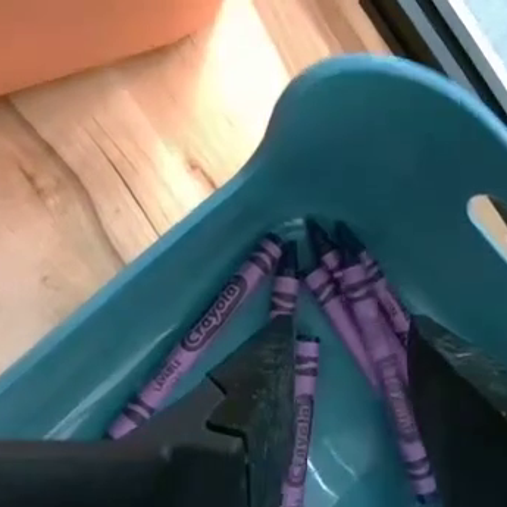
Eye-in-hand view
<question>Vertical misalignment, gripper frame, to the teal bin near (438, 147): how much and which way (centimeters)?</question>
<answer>4.1cm up</answer>
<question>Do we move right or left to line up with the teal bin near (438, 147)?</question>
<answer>right</answer>
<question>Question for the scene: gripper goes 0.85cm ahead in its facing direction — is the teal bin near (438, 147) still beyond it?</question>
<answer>yes</answer>
